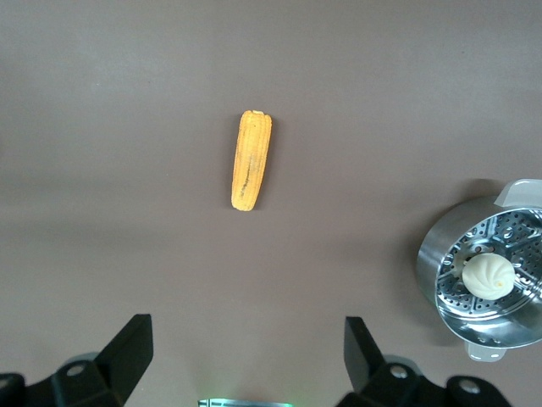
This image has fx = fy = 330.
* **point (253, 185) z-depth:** 20.0 inches
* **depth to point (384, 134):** 20.4 inches
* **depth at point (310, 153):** 20.9 inches
